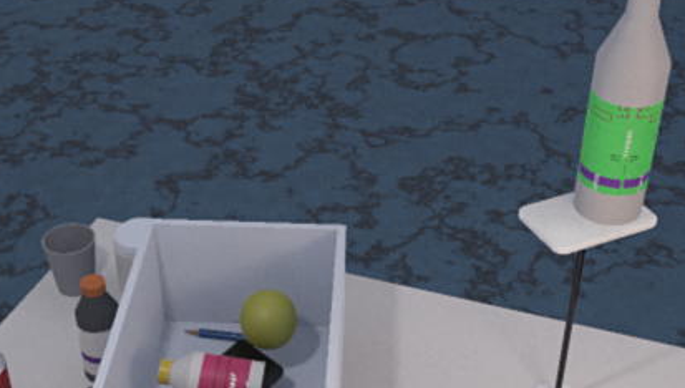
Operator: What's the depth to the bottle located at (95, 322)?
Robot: about 135 cm
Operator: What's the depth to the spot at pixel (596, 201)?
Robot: about 120 cm
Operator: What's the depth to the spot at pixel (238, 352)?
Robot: about 137 cm
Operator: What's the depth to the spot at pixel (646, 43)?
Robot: about 110 cm
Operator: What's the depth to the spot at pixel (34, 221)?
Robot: about 279 cm
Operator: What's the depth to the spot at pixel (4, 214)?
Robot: about 282 cm
